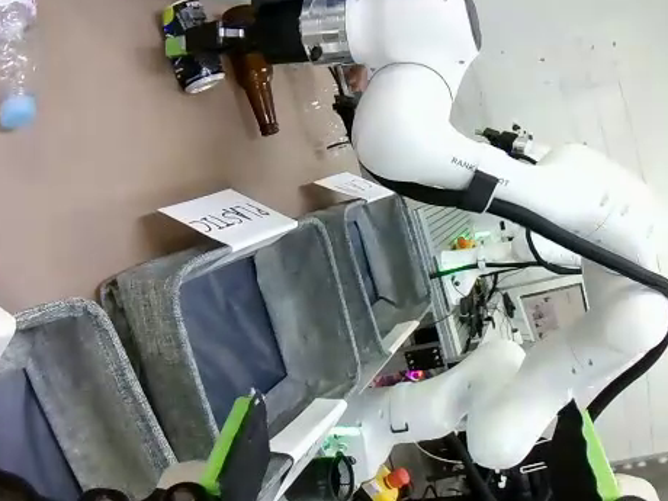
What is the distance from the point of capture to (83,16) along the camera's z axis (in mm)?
479

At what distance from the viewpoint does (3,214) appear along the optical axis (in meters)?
0.37

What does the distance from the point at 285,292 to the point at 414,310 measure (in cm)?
33.1

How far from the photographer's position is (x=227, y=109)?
69.0cm

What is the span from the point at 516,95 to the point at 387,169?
119.61 inches

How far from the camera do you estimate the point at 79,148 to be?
0.46 meters

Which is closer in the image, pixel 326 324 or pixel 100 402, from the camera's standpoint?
pixel 100 402

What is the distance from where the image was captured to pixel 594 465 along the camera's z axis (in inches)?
3.90

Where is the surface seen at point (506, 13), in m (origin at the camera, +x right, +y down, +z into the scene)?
(1.088, -1.560, 3.074)

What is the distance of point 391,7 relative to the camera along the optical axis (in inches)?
19.35

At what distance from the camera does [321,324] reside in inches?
26.67

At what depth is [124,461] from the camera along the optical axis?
373 millimetres

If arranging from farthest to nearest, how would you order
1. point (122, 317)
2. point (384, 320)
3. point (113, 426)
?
1. point (384, 320)
2. point (122, 317)
3. point (113, 426)

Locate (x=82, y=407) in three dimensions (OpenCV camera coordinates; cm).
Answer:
(-20.2, 12.1, 37.4)

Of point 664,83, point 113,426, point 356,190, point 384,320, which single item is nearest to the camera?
point 113,426

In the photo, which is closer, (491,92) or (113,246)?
(113,246)

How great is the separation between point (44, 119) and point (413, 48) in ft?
1.18

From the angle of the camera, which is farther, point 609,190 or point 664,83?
point 664,83

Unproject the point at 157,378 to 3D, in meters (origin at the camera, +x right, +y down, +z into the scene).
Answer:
(-0.152, 0.106, 0.424)

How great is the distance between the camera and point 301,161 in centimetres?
84.4

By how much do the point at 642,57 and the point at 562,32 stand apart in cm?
53.7

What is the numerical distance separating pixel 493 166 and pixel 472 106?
120.50 inches

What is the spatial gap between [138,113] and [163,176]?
0.07 metres
